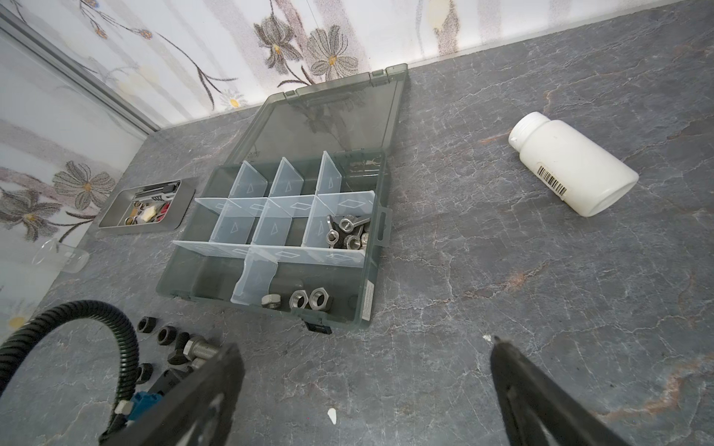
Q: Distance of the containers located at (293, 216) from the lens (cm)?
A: Looks like 36.8 cm.
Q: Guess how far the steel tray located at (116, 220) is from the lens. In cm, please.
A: 53.1 cm, roughly.
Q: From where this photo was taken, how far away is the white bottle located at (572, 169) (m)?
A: It's 0.227 m away.
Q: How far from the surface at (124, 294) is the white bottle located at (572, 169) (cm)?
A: About 65.6 cm.
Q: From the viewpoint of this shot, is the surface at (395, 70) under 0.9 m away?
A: yes
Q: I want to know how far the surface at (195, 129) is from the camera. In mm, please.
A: The depth is 616 mm.
